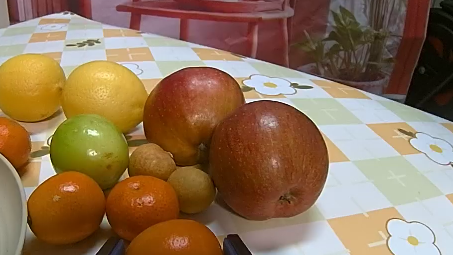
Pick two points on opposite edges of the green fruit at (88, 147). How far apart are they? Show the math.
Physical span ≈ 4.6 cm
Endpoints: (53, 134), (128, 162)
Apparent span = √((128 - 53)² + (162 - 134)²) = 80 px
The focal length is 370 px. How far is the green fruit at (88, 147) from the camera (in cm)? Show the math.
Depth = focal length · physical span / apparent span = 370 · 4.6 / 80 = 21.3 cm
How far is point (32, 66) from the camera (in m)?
0.269
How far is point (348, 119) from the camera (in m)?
0.314
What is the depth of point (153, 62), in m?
0.414
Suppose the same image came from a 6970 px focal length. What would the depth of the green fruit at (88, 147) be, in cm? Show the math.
Depth = focal length · physical span / apparent span = 6970 · 4.6 / 80 = 400.8 cm
